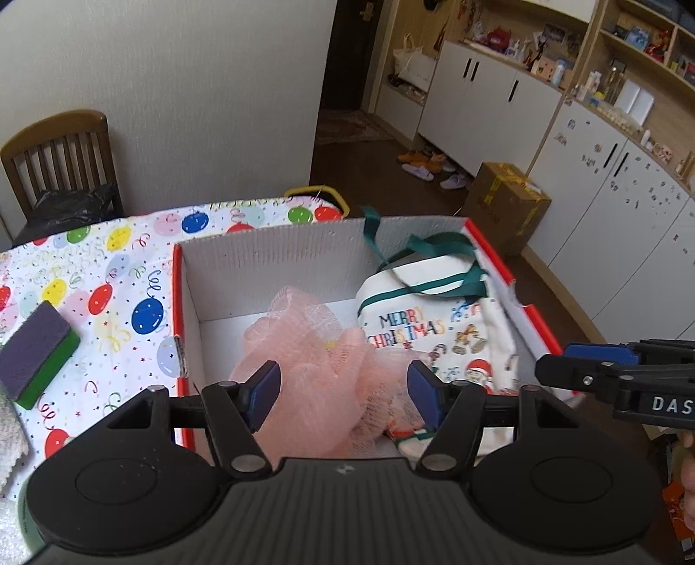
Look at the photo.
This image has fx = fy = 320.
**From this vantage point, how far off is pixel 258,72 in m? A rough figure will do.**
0.85

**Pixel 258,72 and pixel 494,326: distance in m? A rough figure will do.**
1.02

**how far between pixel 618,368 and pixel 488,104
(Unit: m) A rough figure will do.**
2.02

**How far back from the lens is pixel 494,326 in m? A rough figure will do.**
0.24

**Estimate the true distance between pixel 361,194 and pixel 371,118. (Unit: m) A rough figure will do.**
1.30

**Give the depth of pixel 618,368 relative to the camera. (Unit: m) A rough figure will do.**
0.11

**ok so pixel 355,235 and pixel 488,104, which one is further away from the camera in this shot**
pixel 488,104

